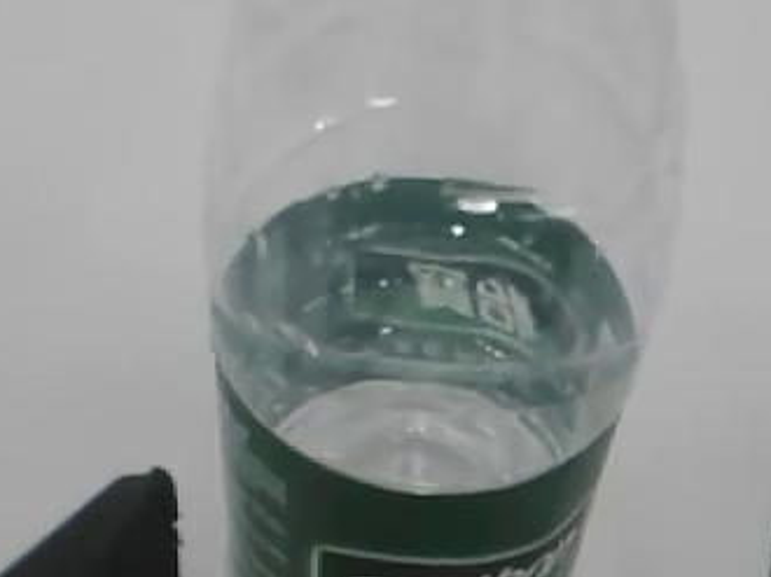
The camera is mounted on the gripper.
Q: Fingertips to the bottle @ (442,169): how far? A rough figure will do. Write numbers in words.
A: twenty centimetres
